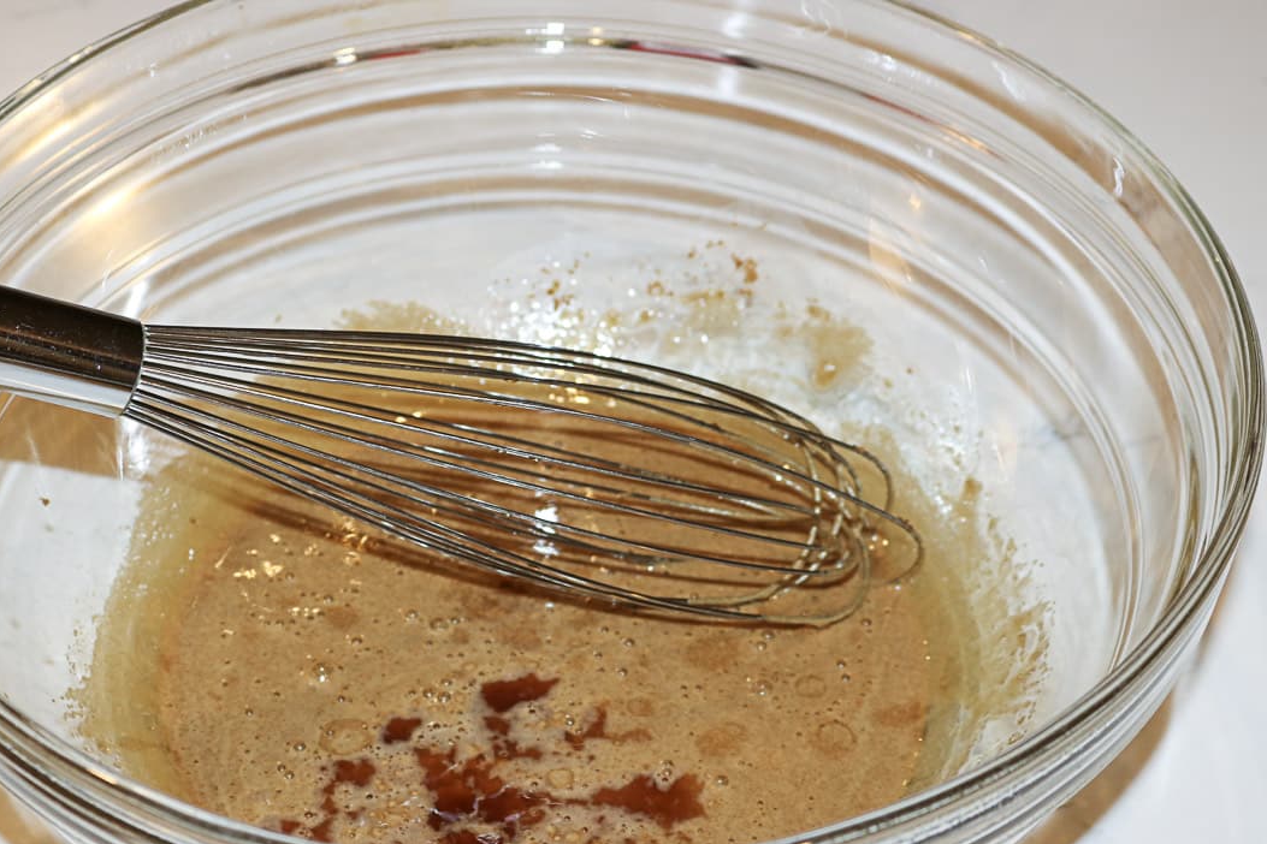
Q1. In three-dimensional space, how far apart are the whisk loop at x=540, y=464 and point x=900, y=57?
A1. 0.104 m.

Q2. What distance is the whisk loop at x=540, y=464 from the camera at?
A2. 0.451 m.

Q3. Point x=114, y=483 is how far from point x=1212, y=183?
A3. 0.230 m.

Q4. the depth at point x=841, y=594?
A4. 0.427 m.

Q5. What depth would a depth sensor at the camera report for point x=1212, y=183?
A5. 0.473 m.

